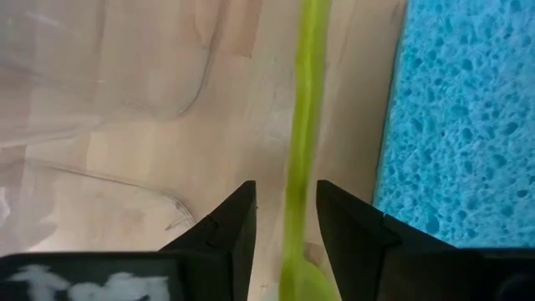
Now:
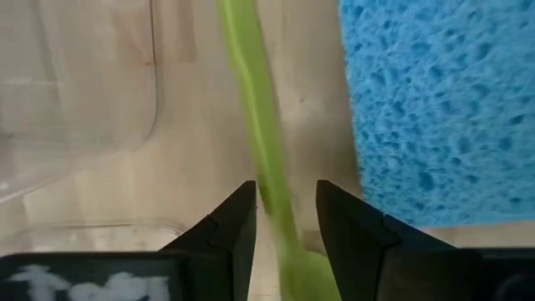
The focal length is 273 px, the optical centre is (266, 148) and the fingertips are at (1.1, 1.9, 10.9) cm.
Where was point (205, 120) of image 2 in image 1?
[242, 115]
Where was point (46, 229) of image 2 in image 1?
[40, 166]
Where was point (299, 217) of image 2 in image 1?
[307, 219]
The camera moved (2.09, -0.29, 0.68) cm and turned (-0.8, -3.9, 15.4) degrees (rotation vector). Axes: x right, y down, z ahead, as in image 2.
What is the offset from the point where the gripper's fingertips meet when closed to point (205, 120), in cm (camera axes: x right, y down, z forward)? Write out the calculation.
In image 1: (242, 115)
Lens distortion: small
Corrected for the turn = (242, 115) rotated by (0.8, 3.9, -15.4) degrees = (252, 116)
Shift in x = 252 - 205 = 47 px
Pixels from centre = 252 - 266 = -14 px
Depth = (focal length * move right - pixels from centre * move ahead) / shift = (273 * 2.09 - (-14) * 0.68) / 47 = (570.57 - (-9.52)) / 47 = 580.09 / 47 = 12.3 cm
Right of the camera = (x - centre x) * depth / focal length = (205 - 266) * 12.3 / 273 = -2.7 cm
Down from the camera = (y - centre y) * depth / focal length = (120 - 148) * 12.3 / 273 = -1.3 cm
From the fingertips = (right, down, depth) - fingertips = (-2.7, -1.3, 12.3) - (1.1, 1.9, 10.9) = (-3.8, -3.2, 1.4) cm
Between the fingers? no
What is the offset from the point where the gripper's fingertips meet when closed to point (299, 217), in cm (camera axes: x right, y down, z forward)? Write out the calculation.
In image 1: (307, 219)
Lens distortion: small
Corrected for the turn = (307, 219) rotated by (0.8, 3.9, -15.4) degrees = (343, 200)
Shift in x = 343 - 299 = 44 px
Pixels from centre = 343 - 266 = 77 px
Depth = (focal length * move right - pixels from centre * move ahead) / shift = (273 * 2.09 - 77 * 0.68) / 44 = (570.57 - 52.36) / 44 = 518.21 / 44 = 11.8 cm
Right of the camera = (x - centre x) * depth / focal length = (299 - 266) * 11.8 / 273 = 1.4 cm
Down from the camera = (y - centre y) * depth / focal length = (217 - 148) * 11.8 / 273 = 3.0 cm
From the fingertips = (right, down, depth) - fingertips = (1.4, 3.0, 11.8) - (1.1, 1.9, 10.9) = (0.3, 1.1, 0.9) cm
Between the fingers? maybe
